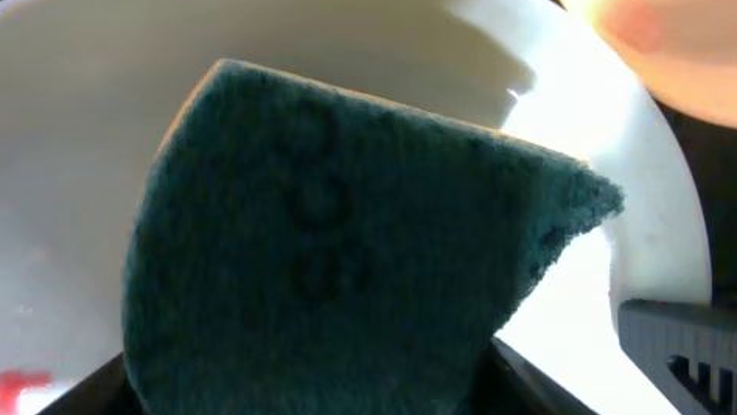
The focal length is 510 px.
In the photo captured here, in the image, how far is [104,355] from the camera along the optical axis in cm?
9.1

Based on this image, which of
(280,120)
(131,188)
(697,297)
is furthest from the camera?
(697,297)

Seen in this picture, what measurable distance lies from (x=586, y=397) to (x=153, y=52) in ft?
0.43

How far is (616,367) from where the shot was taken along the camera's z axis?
136 millimetres

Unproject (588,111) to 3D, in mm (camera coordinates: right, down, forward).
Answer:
(43, -19, 104)

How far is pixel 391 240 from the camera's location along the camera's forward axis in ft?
0.23

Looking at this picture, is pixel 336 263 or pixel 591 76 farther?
pixel 591 76

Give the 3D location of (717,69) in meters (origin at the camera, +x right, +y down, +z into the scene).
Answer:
(0.081, -0.033, 0.124)

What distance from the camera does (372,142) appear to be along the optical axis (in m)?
0.07

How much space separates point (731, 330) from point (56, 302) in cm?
12.1

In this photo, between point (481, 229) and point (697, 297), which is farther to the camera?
point (697, 297)

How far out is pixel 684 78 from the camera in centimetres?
11.9

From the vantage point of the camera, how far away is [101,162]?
8.2 centimetres

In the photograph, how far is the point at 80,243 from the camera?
84mm

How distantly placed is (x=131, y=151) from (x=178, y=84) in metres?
0.01

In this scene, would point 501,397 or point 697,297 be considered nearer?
point 501,397

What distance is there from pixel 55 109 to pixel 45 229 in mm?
21

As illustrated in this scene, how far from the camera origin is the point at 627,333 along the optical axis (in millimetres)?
129

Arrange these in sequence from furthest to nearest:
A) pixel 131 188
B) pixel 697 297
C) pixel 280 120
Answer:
pixel 697 297
pixel 131 188
pixel 280 120

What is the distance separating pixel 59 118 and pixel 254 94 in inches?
1.47

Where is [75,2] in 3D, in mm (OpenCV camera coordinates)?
(-41, -29, 65)

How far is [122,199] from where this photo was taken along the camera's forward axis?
85 mm

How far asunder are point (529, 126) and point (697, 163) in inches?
2.28
